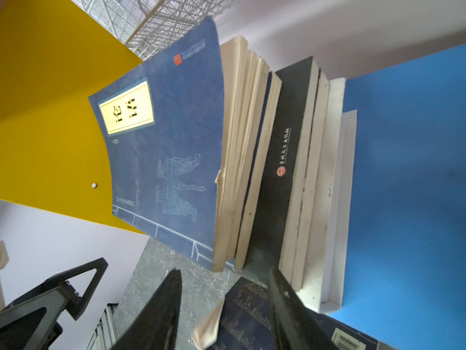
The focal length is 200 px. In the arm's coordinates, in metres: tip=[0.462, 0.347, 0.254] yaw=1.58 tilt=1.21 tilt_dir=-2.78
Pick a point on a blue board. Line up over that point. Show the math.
Blue board: at (421, 298)
Going straight down, the gripper lands at: (254, 285)
Offset right in the image ≈ 0.068 m
Offset up in the image ≈ -0.007 m
Image right, in the arm's axes = (cos(yaw), sin(yaw)) = (cos(1.58), sin(1.58)) = (-0.009, 1.000)
Image up, in the arm's axes = (-sin(yaw), cos(yaw)) = (-1.000, -0.009)
Move = offset right × image right + offset up × image up = 0.068 × (-0.009, 1.000) + (-0.007) × (-1.000, -0.009) = (0.006, 0.068) m
Target = tip + move = (0.462, 0.347) + (0.006, 0.068) = (0.468, 0.415) m
Length of the move = √(0.006² + 0.068²) = 0.068 m
Lined up before the move (within 0.02 m)? 0.068 ≥ 0.02, so no
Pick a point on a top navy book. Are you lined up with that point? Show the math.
Top navy book: at (159, 110)
Going straight down, the gripper lands at: (254, 285)
Offset right in the image ≈ -0.028 m
Offset up in the image ≈ 0.106 m
Image right, in the arm's axes = (cos(yaw), sin(yaw)) = (cos(1.58), sin(1.58)) = (-0.009, 1.000)
Image up, in the arm's axes = (-sin(yaw), cos(yaw)) = (-1.000, -0.009)
Move = offset right × image right + offset up × image up = -0.028 × (-0.009, 1.000) + 0.106 × (-1.000, -0.009) = (-0.106, -0.029) m
Target = tip + move = (0.462, 0.347) + (-0.106, -0.029) = (0.356, 0.318) m
Length of the move = √((-0.106)² + (-0.029)²) = 0.110 m
Lined up (within 0.02 m)? 0.110 ≥ 0.02, so no
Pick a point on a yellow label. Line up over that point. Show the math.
Yellow label: at (126, 111)
Going straight down, the gripper lands at: (254, 285)
Offset right in the image ≈ -0.075 m
Offset up in the image ≈ 0.133 m
Image right, in the arm's axes = (cos(yaw), sin(yaw)) = (cos(1.58), sin(1.58)) = (-0.009, 1.000)
Image up, in the arm's axes = (-sin(yaw), cos(yaw)) = (-1.000, -0.009)
Move = offset right × image right + offset up × image up = -0.075 × (-0.009, 1.000) + 0.133 × (-1.000, -0.009) = (-0.132, -0.076) m
Target = tip + move = (0.462, 0.347) + (-0.132, -0.076) = (0.330, 0.271) m
Length of the move = √((-0.132)² + (-0.076)²) = 0.152 m
Lined up before the move (within 0.02 m)? 0.152 ≥ 0.02, so no
